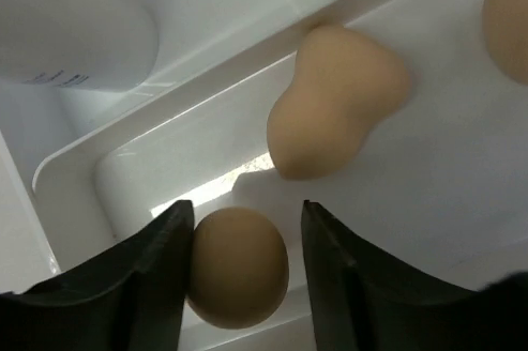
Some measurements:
Can you tell how far the white bottle is from the camera? Use m. No need to be exact.
0.11m
Ignore everything else; how wide is the beige sponge? Use m. No need to be exact.
0.03m
Depth to the beige sponge, please. Use m. No need to be exact.
0.12m
